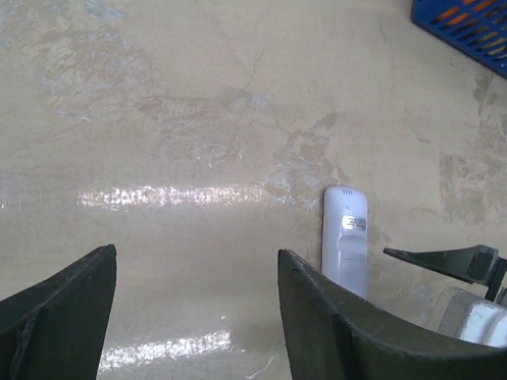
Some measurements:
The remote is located 24.6 centimetres from the end effector's fingertips.
